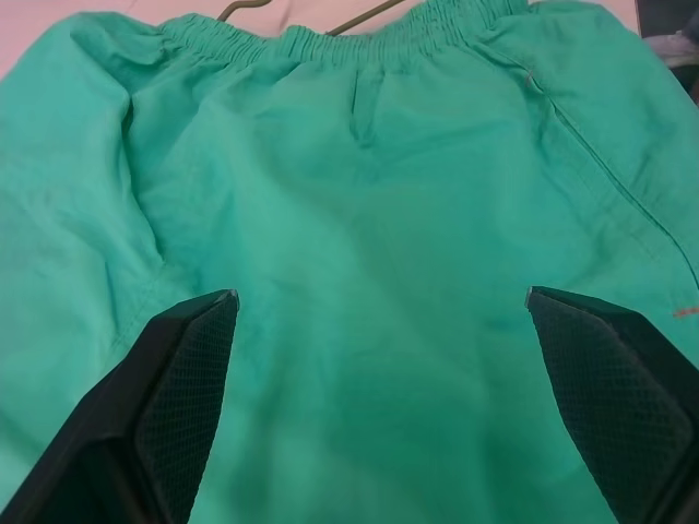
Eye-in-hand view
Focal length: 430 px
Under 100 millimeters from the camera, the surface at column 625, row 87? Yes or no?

no

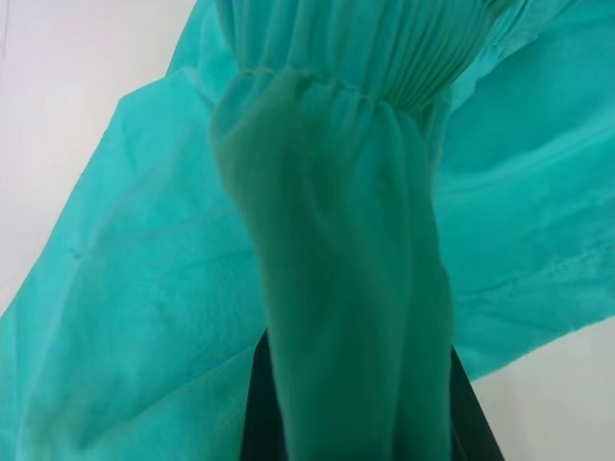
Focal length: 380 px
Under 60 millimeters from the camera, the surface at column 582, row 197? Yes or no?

no

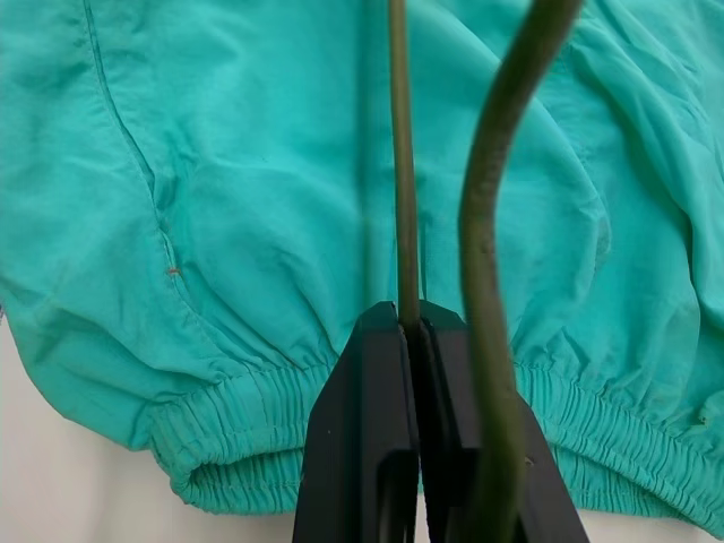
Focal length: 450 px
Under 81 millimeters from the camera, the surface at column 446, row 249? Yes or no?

no

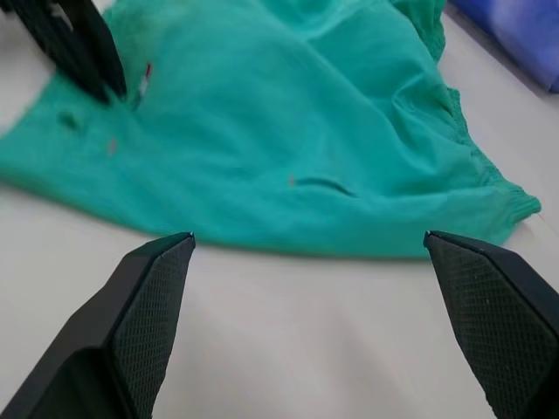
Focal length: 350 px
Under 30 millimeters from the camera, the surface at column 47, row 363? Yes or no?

no

